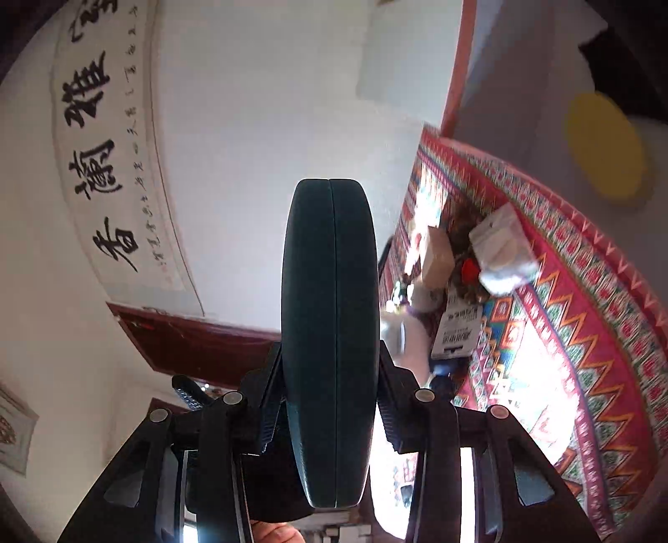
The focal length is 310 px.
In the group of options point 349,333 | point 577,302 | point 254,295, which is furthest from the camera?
point 254,295

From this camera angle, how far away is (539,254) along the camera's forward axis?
0.720ft

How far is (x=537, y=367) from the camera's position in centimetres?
20.5

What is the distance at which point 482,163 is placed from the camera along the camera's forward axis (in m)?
0.325

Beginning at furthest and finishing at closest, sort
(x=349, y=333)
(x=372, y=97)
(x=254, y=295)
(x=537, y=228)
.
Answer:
(x=254, y=295)
(x=372, y=97)
(x=537, y=228)
(x=349, y=333)

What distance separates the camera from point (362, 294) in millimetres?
74

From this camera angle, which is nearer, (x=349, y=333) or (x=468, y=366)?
(x=349, y=333)

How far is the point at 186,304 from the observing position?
128.0 cm

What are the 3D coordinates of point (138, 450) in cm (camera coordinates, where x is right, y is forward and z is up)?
(-4.7, 4.9, -3.9)

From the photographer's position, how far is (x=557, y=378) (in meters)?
0.177

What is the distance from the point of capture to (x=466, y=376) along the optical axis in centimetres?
33.5

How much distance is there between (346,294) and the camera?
0.073 metres

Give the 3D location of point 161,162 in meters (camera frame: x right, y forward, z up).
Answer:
(-0.579, 0.764, 0.434)

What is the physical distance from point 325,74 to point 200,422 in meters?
0.794

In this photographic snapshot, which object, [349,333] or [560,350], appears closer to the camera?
[349,333]

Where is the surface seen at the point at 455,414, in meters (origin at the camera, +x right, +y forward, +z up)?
(0.031, 0.063, -0.031)

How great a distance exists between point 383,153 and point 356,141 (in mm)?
84

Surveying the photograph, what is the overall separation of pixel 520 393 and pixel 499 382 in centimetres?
4.1

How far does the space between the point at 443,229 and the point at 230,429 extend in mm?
475

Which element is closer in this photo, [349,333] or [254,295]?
[349,333]

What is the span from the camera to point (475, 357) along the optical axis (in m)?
0.321

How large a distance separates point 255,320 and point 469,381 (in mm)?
1130

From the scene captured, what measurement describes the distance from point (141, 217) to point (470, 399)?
3.936 ft
